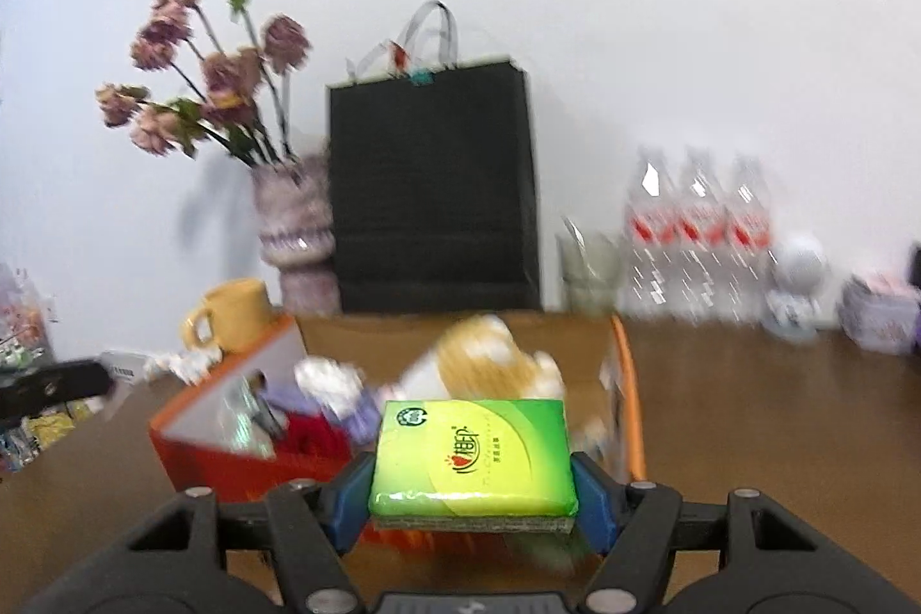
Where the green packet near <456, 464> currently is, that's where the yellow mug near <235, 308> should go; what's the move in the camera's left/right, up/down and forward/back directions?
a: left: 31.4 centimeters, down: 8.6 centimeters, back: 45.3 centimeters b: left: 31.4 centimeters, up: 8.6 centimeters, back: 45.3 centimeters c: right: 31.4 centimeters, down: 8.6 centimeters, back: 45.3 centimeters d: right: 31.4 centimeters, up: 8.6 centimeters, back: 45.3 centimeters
c: right: 31.4 centimeters, down: 8.6 centimeters, back: 45.3 centimeters
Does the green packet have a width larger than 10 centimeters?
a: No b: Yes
a: No
